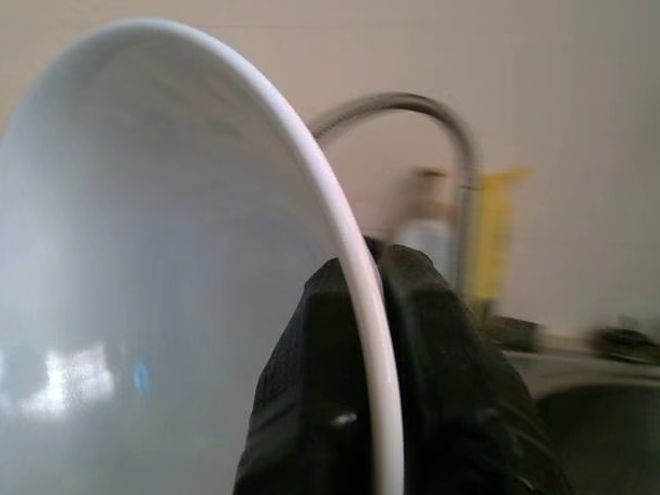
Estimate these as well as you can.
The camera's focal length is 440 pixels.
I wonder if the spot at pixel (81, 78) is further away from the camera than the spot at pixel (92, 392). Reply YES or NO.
NO
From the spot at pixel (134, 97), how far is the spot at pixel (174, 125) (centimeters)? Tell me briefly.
Roughly 1.1 cm in a straight line.
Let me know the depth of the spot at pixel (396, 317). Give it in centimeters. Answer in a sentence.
The depth is 6.5 cm.
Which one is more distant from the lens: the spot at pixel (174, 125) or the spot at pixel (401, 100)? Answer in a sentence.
The spot at pixel (401, 100) is further away.
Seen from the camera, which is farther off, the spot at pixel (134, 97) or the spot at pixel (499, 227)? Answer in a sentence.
The more distant is the spot at pixel (499, 227).
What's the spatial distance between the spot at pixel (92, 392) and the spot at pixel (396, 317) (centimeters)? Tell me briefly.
Close to 12.1 cm.
